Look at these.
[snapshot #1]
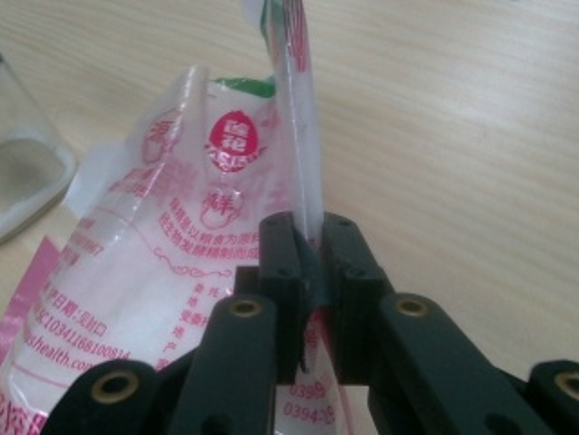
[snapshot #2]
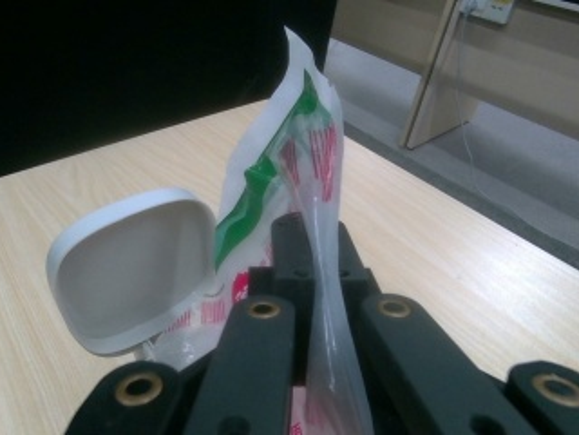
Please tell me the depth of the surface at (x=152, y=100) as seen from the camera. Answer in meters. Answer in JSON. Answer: {"answer_m": 0.783}
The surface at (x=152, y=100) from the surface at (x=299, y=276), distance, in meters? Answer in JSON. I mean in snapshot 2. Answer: {"answer_m": 0.794}
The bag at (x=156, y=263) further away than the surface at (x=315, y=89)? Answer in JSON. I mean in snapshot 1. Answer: {"answer": false}
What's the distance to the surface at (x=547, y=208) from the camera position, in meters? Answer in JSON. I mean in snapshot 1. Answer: {"answer_m": 0.180}
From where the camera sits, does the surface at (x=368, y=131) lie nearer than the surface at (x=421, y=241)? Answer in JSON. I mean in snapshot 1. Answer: {"answer": false}
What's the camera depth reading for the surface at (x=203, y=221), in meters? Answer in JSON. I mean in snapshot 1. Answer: {"answer_m": 0.165}
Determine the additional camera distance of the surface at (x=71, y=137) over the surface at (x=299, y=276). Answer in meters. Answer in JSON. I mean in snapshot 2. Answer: {"answer_m": 0.605}
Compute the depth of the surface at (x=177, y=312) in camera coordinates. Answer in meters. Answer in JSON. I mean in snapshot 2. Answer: {"answer_m": 0.200}
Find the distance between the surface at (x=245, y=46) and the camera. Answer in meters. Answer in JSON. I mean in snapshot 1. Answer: {"answer_m": 0.267}
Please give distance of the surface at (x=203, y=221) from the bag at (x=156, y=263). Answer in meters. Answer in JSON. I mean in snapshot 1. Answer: {"answer_m": 0.026}
